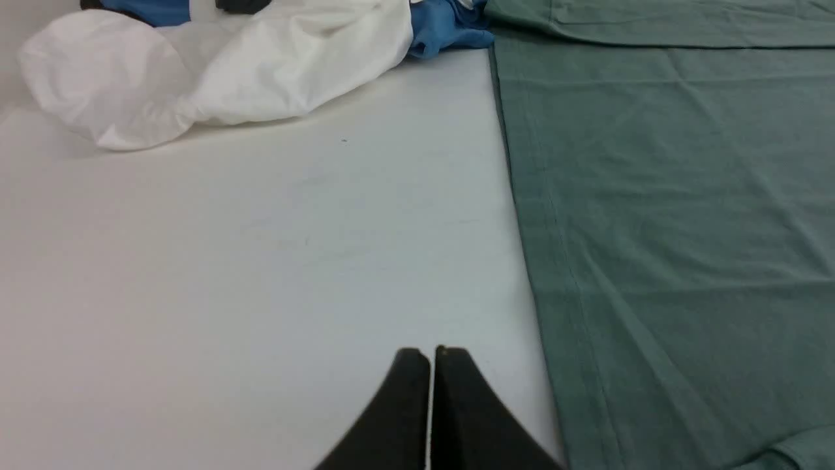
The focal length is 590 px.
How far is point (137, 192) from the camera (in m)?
0.365
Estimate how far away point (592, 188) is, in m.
0.348
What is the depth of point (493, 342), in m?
0.269
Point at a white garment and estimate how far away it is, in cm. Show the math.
Pixel: (216, 71)
Edges: (26, 85), (397, 64)
Apparent span = √((397 − 26)² + (85 − 64)²) = 372 px
Physical span ≈ 26.4 cm
Depth = focal length × physical span / apparent span = 590 × 26.4 / 372 = 41.9 cm
